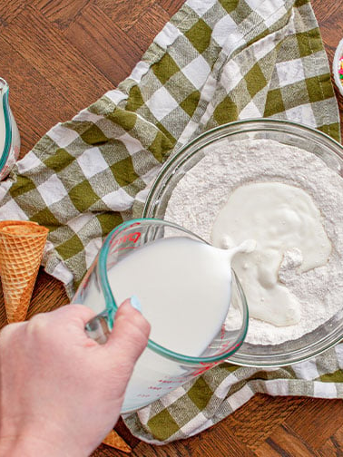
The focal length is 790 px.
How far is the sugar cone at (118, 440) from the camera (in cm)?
76.4
